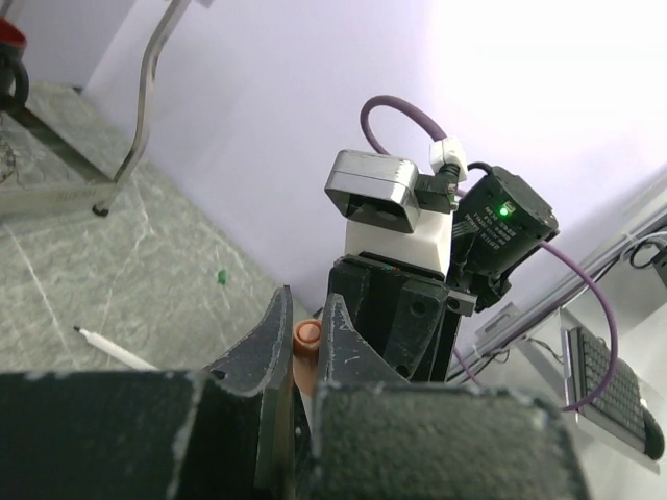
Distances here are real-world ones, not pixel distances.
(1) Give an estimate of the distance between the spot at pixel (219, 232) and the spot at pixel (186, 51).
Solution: 14.7 inches
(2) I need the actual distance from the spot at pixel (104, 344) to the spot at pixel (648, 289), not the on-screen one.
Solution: 39.7 inches
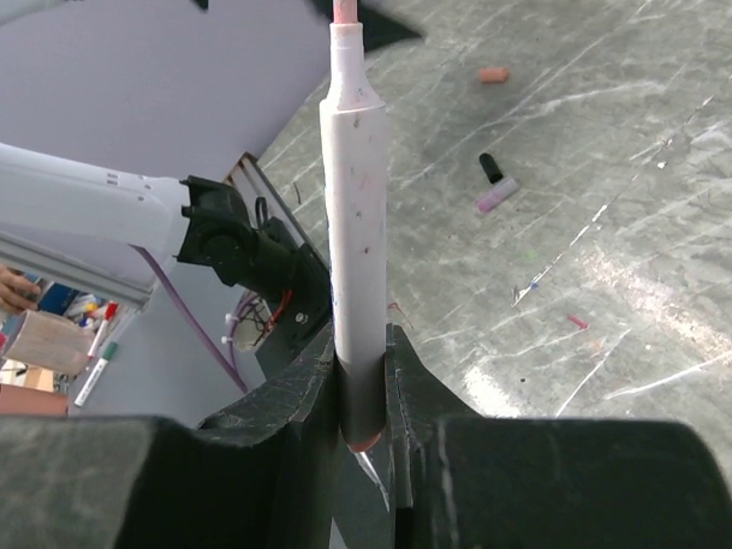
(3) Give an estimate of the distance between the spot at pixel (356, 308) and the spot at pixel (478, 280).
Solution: 12.1 inches
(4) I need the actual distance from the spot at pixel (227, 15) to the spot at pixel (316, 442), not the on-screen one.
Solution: 27.6 inches
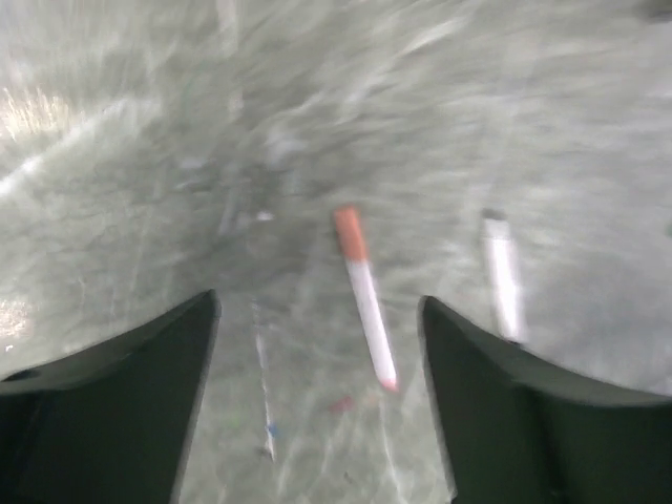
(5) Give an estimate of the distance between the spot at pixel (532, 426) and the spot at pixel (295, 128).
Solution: 7.1 inches
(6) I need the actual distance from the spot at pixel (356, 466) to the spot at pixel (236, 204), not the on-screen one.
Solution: 7.7 inches
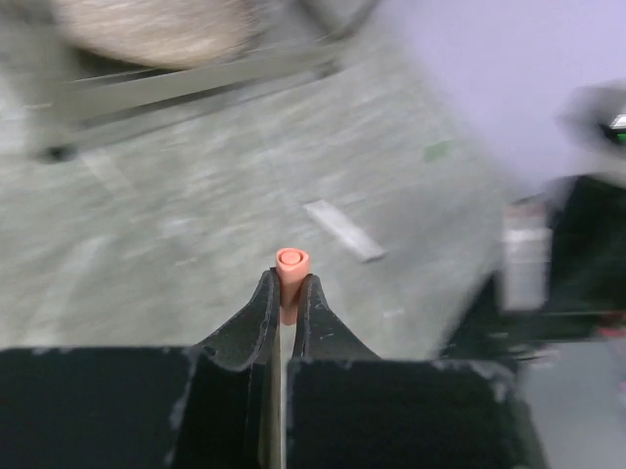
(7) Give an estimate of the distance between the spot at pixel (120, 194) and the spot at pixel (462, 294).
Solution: 17.6 inches
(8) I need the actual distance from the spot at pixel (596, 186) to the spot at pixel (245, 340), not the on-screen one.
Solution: 10.5 inches
